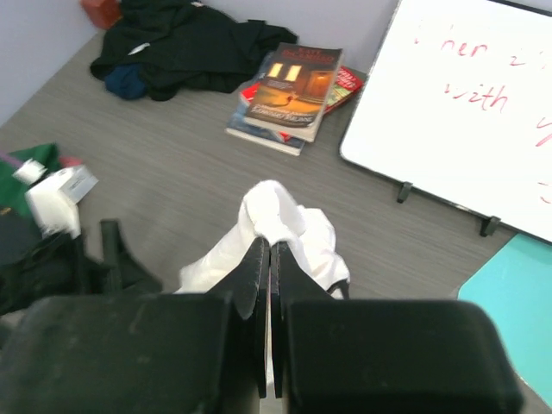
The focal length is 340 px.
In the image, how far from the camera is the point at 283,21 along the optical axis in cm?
68.2

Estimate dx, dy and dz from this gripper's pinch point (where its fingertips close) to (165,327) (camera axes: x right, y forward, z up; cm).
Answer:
(-0.8, -11.6, 0.6)

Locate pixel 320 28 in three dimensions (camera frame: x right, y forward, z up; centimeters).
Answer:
(8.5, 66.1, 35.0)

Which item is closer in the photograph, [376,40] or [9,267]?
[9,267]

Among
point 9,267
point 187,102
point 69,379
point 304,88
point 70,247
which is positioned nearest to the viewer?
point 69,379

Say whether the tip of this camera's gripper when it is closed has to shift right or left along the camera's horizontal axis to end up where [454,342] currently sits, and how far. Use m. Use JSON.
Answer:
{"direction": "right", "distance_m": 0.020}

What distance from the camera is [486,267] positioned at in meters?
0.53

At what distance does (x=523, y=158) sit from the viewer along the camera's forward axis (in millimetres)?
508

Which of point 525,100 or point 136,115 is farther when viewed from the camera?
point 136,115

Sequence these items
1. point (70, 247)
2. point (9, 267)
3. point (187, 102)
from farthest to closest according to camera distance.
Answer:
point (187, 102) → point (70, 247) → point (9, 267)

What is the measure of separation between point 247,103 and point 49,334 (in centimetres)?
62.2

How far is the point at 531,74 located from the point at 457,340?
610mm

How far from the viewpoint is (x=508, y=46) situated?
488 millimetres

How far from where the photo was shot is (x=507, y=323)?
0.49 meters

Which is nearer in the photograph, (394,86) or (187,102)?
(394,86)

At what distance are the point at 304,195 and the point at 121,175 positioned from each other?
1.068ft

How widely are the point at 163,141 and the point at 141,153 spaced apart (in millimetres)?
46

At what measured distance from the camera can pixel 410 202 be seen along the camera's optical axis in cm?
57.7

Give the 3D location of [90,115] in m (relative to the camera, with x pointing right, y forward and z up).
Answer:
(-0.362, 0.648, 0.177)

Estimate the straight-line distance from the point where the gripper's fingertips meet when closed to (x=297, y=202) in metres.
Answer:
0.43

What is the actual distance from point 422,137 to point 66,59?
28.77 inches

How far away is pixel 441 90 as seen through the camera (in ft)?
1.72

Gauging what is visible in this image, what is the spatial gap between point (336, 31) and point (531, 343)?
617mm

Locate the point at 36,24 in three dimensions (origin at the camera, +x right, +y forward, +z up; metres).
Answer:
(-0.458, 0.637, 0.347)

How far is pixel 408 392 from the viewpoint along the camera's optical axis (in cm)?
3.0

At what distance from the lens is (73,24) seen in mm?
703

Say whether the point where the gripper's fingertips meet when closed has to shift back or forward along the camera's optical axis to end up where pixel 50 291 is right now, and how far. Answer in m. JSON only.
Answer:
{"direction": "forward", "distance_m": 0.161}
